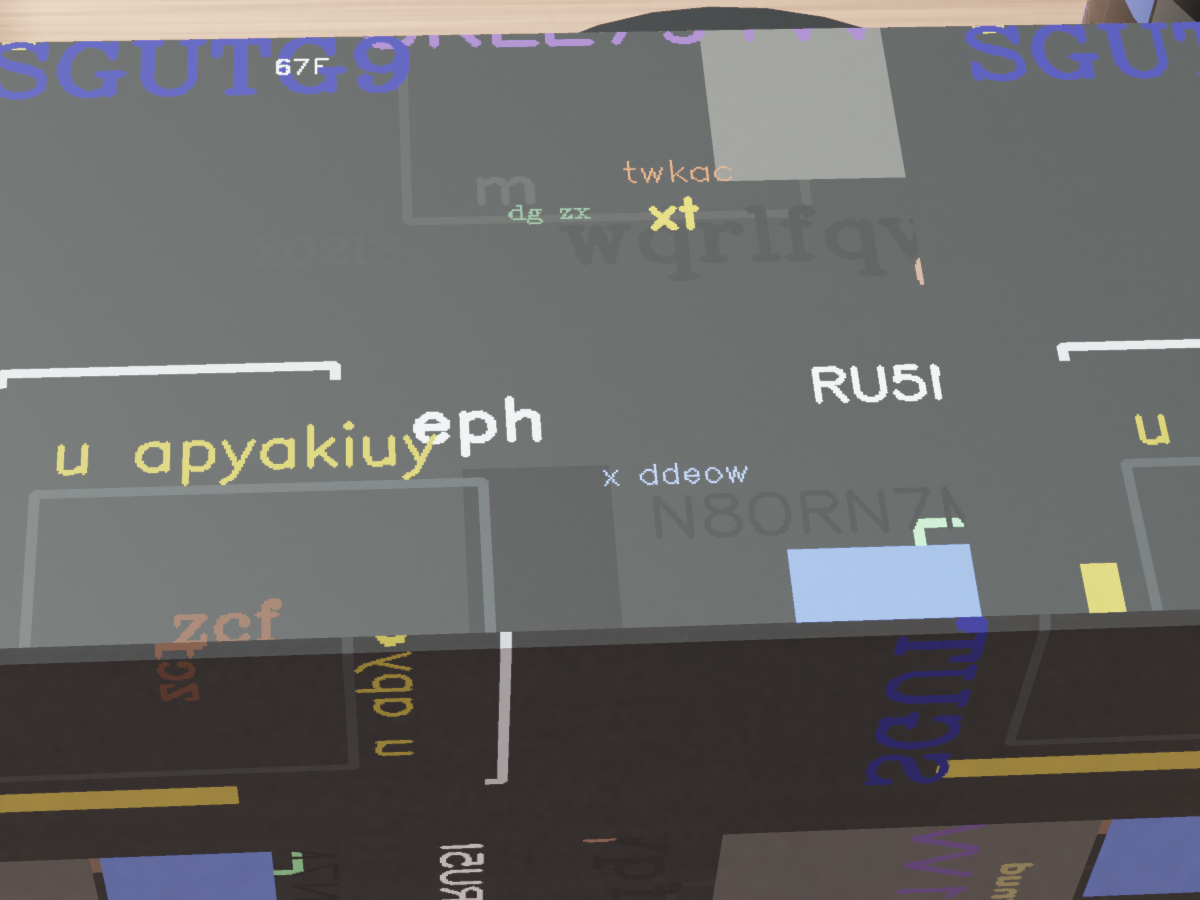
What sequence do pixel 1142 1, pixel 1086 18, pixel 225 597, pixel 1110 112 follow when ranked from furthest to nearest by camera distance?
pixel 1086 18 → pixel 1142 1 → pixel 1110 112 → pixel 225 597

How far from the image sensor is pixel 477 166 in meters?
0.217

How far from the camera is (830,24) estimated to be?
0.457 meters

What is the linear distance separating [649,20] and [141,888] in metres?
0.265

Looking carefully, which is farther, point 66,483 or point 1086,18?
point 1086,18

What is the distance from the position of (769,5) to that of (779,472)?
1.108 ft

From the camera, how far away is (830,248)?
0.213 m

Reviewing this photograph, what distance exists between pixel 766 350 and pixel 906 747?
1.22 inches

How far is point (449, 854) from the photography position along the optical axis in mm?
215

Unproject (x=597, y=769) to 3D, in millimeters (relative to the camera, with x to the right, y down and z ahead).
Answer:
(0, 23, 206)

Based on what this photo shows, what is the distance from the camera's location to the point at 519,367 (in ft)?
0.673

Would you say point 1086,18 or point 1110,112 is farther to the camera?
point 1086,18

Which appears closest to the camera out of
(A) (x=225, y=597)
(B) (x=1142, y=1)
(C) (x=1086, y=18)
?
(A) (x=225, y=597)

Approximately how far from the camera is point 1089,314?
0.210m

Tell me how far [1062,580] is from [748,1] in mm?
344

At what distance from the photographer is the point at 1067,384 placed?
206 millimetres

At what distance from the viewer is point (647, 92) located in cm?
22.2

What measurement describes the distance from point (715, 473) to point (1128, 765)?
40mm

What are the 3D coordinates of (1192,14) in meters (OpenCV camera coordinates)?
(0.091, -0.067, 0.431)

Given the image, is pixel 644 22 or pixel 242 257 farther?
pixel 644 22

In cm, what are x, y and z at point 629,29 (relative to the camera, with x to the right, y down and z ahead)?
(0.5, -6.8, 45.5)

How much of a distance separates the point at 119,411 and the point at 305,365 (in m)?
0.014

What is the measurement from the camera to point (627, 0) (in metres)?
0.526
